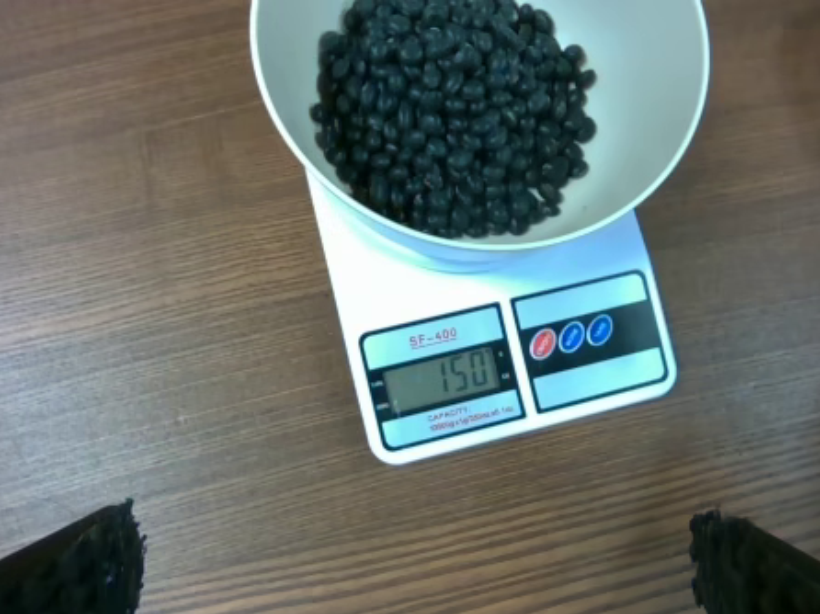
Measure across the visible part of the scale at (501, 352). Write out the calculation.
True span ~ 15.0 cm
Edges: (342, 323), (646, 253)
Span in the image = sqrt((646 - 342)**2 + (323 - 253)**2) = 312 px
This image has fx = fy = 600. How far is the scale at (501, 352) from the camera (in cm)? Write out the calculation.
Distance from the camera = focal length * true span / span in the image = 600 * 15.0 / 312 = 28.8 cm
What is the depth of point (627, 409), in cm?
30.0
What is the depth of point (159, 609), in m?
0.268
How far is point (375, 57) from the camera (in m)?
0.252
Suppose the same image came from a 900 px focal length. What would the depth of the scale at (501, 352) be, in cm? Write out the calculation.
Distance from the camera = focal length * true span / span in the image = 900 * 15.0 / 312 = 43.3 cm
